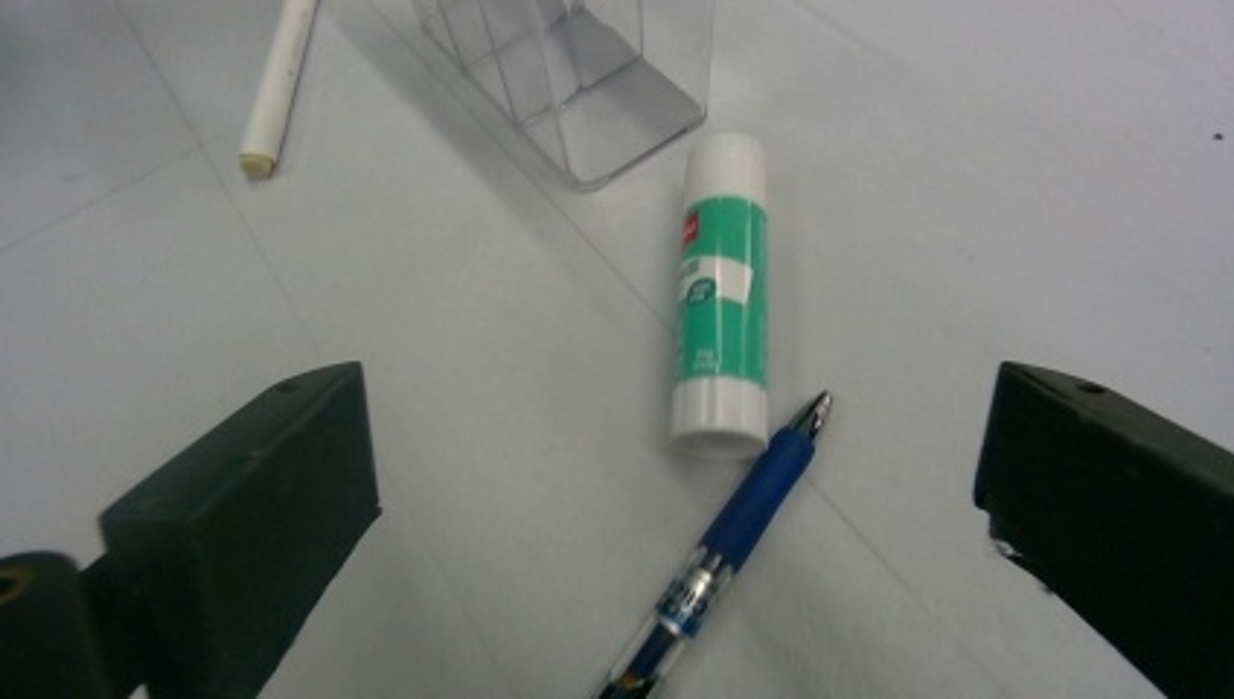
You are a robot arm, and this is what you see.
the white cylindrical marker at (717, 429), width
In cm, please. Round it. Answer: 2
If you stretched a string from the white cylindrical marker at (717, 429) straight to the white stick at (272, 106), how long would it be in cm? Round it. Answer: 21
